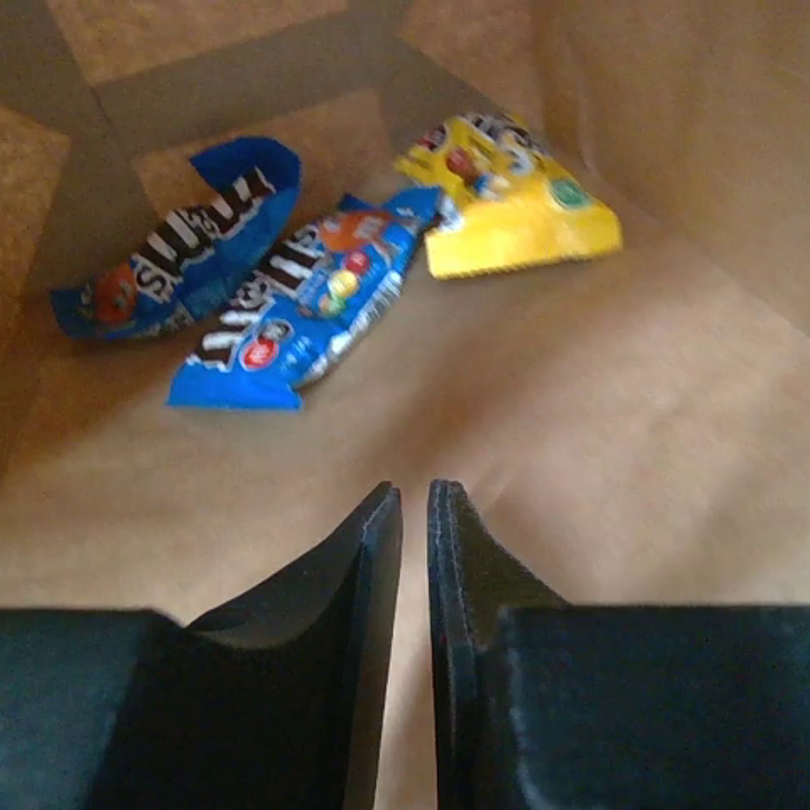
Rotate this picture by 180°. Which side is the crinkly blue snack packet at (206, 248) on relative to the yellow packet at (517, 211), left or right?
right
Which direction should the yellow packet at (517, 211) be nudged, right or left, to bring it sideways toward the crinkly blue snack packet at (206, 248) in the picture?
left
